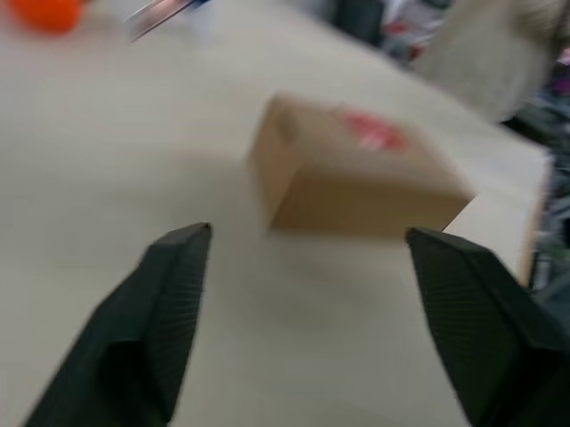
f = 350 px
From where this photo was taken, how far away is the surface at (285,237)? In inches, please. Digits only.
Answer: 8.6
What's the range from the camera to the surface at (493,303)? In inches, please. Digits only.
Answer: 2.5
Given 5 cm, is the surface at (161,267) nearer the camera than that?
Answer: No
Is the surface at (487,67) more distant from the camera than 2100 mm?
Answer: No
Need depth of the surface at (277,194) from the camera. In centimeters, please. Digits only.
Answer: 21.3
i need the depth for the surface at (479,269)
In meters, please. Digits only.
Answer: 0.070
